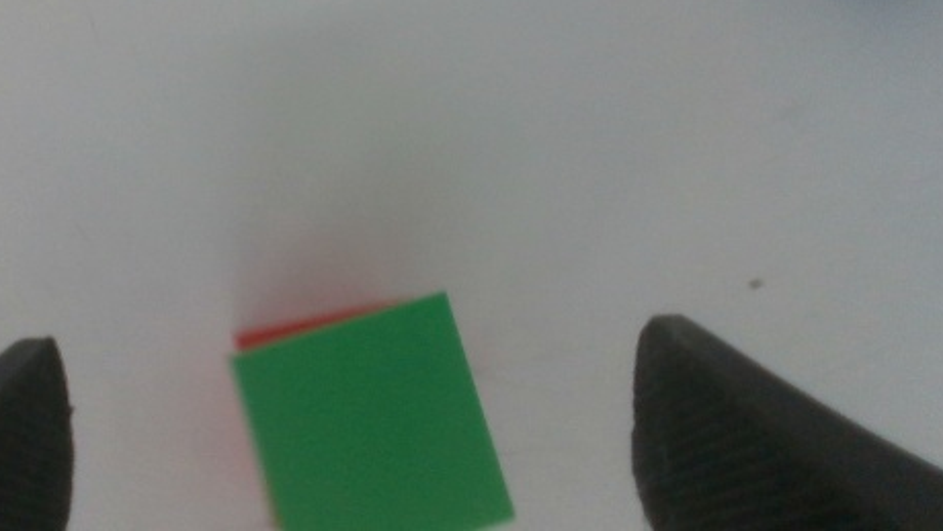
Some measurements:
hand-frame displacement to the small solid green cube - 4 mm to the right, 49 mm down, 50 mm forward
